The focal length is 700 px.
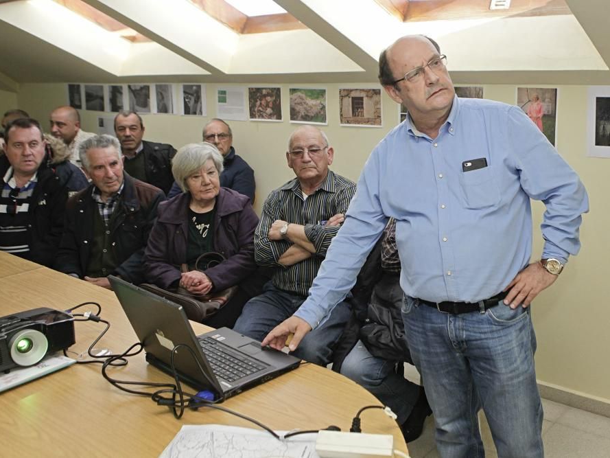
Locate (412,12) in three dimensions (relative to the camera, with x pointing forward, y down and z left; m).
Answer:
(3.41, -1.06, -0.52)

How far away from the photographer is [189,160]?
3.22 m

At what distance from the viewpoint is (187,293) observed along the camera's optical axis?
313 cm

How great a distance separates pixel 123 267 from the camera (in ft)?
11.5

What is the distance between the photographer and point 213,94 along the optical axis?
15.0 ft

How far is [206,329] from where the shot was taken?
2223 millimetres

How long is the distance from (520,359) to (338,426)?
62 cm

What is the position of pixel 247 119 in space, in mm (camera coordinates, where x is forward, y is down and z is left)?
(4363, -688, 361)

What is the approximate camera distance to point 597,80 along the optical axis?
278 centimetres

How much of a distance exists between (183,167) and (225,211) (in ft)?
0.92

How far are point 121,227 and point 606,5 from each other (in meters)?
2.42

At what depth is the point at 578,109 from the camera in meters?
2.89

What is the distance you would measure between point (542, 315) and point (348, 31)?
156 cm

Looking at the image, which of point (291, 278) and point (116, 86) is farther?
point (116, 86)

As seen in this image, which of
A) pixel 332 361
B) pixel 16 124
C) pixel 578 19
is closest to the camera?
pixel 578 19

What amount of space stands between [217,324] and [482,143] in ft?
5.53

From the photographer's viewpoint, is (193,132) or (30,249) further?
(193,132)

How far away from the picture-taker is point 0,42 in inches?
212

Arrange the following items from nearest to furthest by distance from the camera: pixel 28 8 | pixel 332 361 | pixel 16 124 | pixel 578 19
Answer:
pixel 578 19 → pixel 332 361 → pixel 16 124 → pixel 28 8

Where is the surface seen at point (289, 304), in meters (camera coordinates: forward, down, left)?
(3.07, 0.33, 0.07)

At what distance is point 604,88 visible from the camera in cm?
279

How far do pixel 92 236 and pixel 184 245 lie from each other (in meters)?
0.65

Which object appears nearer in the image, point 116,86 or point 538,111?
point 538,111
